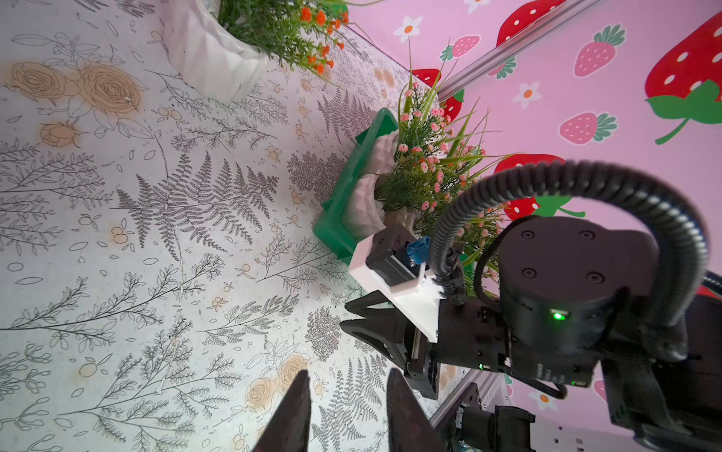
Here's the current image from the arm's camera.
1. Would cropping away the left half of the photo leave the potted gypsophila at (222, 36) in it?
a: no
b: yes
a
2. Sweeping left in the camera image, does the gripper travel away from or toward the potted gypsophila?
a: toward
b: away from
a
